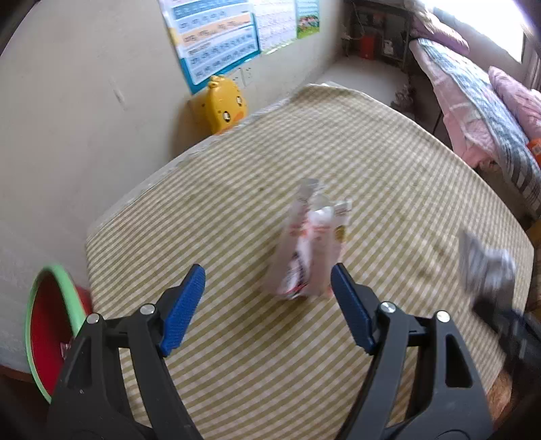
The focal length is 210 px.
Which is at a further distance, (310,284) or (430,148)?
(430,148)

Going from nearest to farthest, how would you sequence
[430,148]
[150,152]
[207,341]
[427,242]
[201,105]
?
[207,341]
[427,242]
[430,148]
[150,152]
[201,105]

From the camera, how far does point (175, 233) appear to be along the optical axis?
0.21m

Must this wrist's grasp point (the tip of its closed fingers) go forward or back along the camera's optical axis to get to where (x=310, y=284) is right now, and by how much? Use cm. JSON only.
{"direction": "forward", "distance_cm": 2.3}

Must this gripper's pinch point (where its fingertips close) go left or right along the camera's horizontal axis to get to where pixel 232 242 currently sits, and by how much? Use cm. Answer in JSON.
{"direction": "left", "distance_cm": 3.5}

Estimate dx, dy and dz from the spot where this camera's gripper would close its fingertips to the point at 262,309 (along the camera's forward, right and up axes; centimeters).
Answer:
(3.2, -0.5, -4.7)

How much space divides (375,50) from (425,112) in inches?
51.30

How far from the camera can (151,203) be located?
23.6cm

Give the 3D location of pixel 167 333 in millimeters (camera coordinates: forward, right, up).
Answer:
(62, -38, -46)

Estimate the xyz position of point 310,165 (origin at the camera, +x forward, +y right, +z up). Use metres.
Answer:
(0.237, 0.049, 0.056)

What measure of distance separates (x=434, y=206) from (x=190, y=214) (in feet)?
0.94

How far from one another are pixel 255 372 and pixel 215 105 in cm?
58.2

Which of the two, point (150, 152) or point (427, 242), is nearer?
point (427, 242)

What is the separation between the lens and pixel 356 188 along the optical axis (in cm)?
21.6

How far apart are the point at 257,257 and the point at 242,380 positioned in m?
0.11

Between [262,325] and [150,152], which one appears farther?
[150,152]

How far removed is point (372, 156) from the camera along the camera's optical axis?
23.7 cm

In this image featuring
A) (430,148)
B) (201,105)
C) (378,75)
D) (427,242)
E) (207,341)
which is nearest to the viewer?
(207,341)

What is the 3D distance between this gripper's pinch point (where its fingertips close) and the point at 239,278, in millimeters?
60

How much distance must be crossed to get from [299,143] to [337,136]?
0.06 metres

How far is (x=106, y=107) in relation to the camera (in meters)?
0.30

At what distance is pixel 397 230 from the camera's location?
0.18 metres

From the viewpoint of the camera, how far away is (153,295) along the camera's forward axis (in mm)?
175

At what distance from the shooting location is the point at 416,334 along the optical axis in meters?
0.06

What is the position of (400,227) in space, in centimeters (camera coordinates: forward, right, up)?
(18.4, 13.6, -1.5)

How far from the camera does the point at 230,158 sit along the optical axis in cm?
25.8

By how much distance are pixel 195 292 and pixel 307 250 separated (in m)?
0.09
